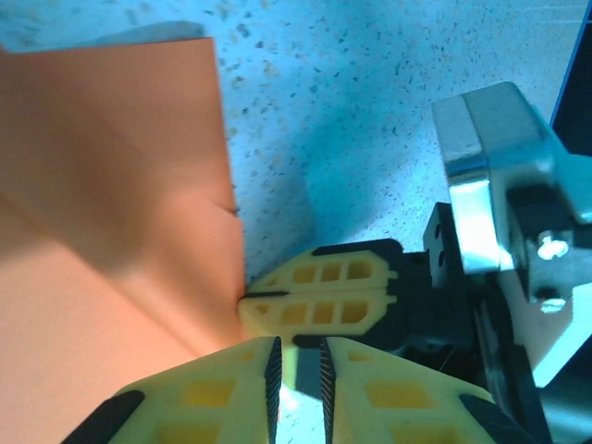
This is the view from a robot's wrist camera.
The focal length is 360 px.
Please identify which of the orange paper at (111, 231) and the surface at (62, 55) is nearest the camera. surface at (62, 55)
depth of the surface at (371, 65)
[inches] 6.6
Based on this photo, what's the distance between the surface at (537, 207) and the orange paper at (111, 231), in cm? 11.2
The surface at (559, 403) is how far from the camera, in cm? 11.8
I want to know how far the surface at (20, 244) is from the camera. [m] 0.092
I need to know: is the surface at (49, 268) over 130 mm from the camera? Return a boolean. False
